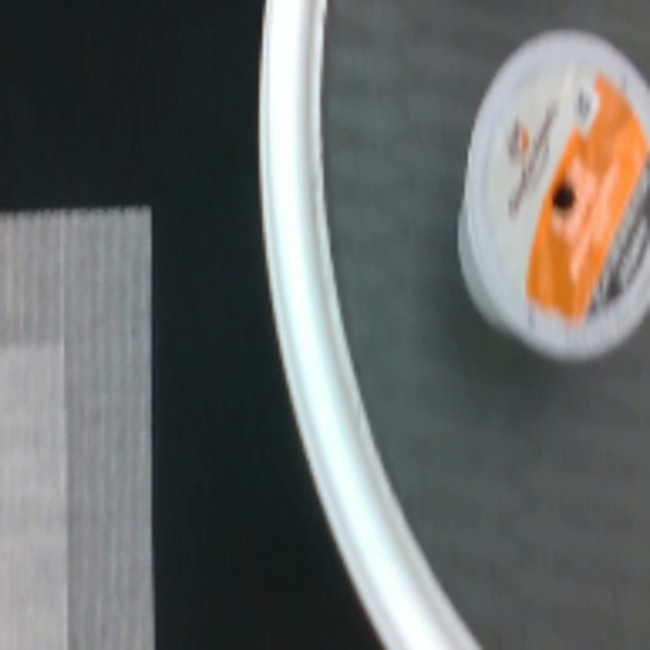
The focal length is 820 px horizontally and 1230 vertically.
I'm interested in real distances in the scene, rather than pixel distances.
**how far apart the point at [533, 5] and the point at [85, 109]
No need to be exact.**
251 mm.

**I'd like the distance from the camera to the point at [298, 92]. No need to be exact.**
240 mm.

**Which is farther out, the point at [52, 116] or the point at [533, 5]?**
The point at [52, 116].

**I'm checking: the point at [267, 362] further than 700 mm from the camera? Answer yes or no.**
No.

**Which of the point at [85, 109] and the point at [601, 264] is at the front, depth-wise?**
The point at [601, 264].

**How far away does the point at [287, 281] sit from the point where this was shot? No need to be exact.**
237 mm.

